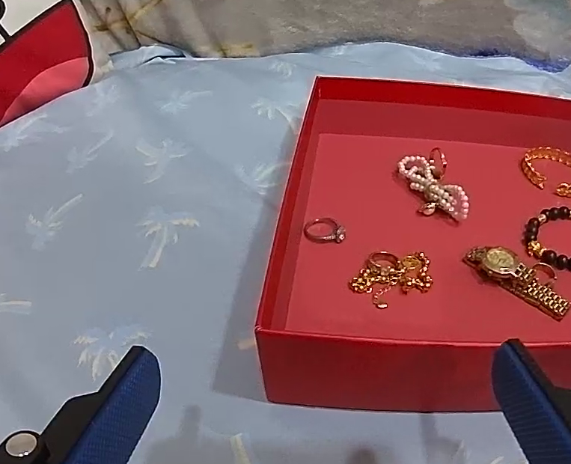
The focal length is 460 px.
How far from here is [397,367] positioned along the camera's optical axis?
0.505 feet

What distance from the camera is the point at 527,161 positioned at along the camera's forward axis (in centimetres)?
30.8

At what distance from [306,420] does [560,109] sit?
12.04 inches

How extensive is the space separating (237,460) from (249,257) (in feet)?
0.392

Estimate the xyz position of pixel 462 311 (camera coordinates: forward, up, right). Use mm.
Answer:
(217, -41, 88)

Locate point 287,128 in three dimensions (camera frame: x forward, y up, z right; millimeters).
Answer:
(361, 83, 1)

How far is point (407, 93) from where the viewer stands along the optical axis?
1.079 ft

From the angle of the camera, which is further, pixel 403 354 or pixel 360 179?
pixel 360 179

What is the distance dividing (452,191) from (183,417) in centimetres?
20.3

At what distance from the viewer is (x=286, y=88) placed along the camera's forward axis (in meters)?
0.410

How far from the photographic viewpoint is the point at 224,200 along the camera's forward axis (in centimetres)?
29.7

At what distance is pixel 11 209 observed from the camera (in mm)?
298

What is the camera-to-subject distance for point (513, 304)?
217mm

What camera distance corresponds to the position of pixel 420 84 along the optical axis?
1.060ft

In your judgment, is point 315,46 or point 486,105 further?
point 315,46

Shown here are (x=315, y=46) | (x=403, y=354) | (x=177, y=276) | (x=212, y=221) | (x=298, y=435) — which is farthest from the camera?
(x=315, y=46)

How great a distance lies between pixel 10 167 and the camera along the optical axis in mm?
348

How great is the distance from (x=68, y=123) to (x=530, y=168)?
39.7 cm

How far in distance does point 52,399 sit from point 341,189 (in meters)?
0.215

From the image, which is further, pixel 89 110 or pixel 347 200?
pixel 89 110

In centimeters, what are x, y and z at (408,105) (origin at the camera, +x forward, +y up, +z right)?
(33.5, 9.7, 9.3)

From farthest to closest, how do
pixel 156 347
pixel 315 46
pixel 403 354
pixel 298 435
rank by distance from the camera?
pixel 315 46 > pixel 156 347 > pixel 298 435 > pixel 403 354

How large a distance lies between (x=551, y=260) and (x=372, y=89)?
7.12 inches
